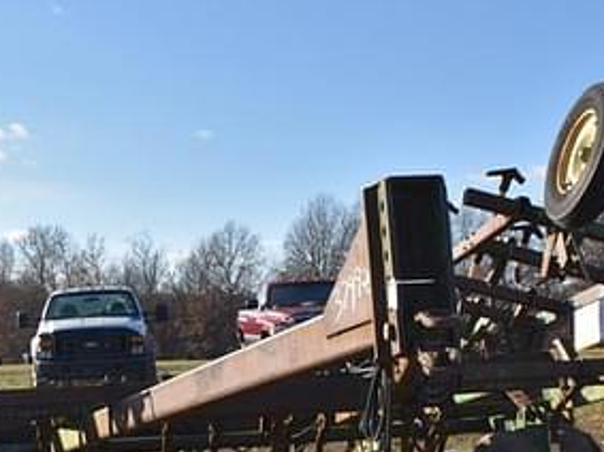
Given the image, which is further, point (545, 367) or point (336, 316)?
point (545, 367)

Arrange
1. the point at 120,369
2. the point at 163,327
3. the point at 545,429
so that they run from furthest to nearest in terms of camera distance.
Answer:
the point at 163,327, the point at 120,369, the point at 545,429

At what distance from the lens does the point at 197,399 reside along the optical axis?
4.81 metres

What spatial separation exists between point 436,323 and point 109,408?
7.87 feet

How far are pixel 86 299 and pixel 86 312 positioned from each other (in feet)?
1.24

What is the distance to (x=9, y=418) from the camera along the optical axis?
5915 mm

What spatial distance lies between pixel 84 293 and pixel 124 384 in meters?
10.2

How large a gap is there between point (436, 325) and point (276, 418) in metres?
2.80

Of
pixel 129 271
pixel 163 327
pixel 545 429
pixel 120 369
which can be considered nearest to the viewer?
pixel 545 429

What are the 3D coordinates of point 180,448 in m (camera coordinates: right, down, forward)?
(-0.70, 1.29, 6.46)

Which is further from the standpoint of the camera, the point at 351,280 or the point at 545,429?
the point at 545,429

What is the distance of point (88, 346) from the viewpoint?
45.7ft

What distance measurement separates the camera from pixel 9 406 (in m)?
5.33

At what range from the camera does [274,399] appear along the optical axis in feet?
18.3

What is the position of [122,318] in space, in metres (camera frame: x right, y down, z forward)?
(-2.35, 1.22, 14.69)

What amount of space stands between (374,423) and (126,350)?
1021 centimetres

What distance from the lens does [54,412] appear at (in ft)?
18.2

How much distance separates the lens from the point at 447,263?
150 inches

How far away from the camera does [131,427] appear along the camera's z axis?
531 centimetres

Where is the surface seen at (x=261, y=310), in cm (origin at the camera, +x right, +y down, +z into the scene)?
(-75, 155, 2070)

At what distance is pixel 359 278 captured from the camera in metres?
3.95

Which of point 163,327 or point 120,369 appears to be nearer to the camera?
point 120,369

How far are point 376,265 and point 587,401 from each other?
337cm
